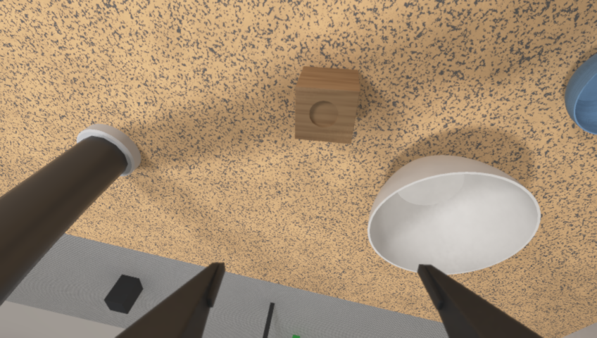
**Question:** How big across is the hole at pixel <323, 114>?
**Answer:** 3.0 cm

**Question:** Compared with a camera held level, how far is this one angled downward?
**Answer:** 51°

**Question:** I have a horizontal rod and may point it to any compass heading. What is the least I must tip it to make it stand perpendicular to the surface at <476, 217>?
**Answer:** 31°

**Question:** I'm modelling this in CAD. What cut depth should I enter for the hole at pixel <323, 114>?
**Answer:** 0.4 cm

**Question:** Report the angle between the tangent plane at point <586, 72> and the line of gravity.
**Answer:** 10°

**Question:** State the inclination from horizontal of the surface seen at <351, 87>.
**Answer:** 89°

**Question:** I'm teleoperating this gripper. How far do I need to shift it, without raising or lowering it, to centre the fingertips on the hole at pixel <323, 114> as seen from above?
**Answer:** 1.6 cm

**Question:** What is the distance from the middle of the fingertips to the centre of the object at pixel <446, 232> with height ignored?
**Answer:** 19.6 cm

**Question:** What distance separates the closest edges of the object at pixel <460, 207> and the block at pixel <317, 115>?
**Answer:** 6.5 cm

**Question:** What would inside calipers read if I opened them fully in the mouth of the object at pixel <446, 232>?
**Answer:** 17.3 cm

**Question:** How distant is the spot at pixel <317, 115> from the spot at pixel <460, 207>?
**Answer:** 25.7 cm

